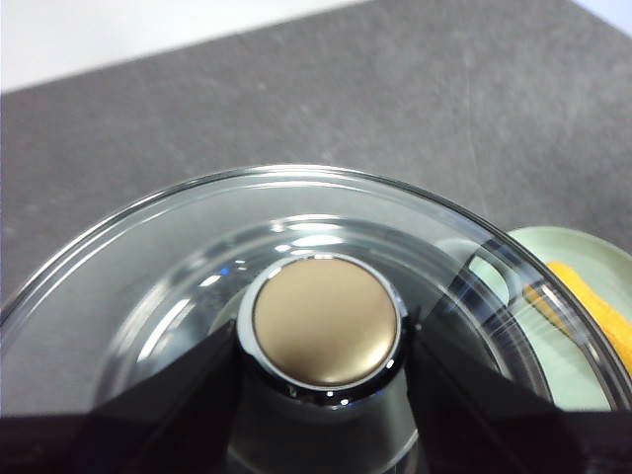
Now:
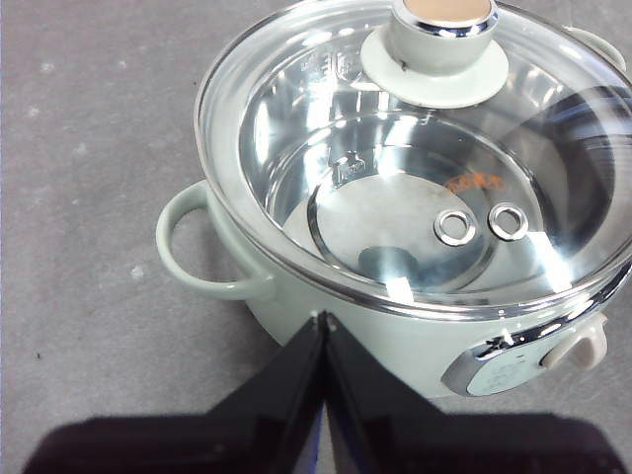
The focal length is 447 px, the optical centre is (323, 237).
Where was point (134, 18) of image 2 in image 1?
[27, 169]
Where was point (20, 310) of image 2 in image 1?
out of view
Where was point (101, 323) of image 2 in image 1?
out of view
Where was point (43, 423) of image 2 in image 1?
out of view
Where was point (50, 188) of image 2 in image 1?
out of view
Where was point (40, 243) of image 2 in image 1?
out of view
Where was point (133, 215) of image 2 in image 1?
hidden
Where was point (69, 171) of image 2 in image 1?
out of view
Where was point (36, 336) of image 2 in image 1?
out of view
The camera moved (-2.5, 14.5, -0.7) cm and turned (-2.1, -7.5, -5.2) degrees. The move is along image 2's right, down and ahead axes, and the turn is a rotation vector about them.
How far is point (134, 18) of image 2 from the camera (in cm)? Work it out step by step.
In image 1: (27, 169)
Lens distortion: small
Corrected for the turn = (27, 169) rotated by (2.1, 7.5, 5.2) degrees = (110, 135)
Shift in y = 135 - 18 = 117 px
Pixels from centre = 135 - 237 = -102 px
Depth = (focal length * move down - pixels from centre * move ahead) / shift = (447 * 14.5 - (-102) * (-0.7)) / 117 = (6481.5 - 71.4) / 117 = 6410.1 / 117 = 54.8 cm
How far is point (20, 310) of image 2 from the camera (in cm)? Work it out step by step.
In image 1: out of view, so can't triangulate
Depth by eye ≈ 33.7 cm
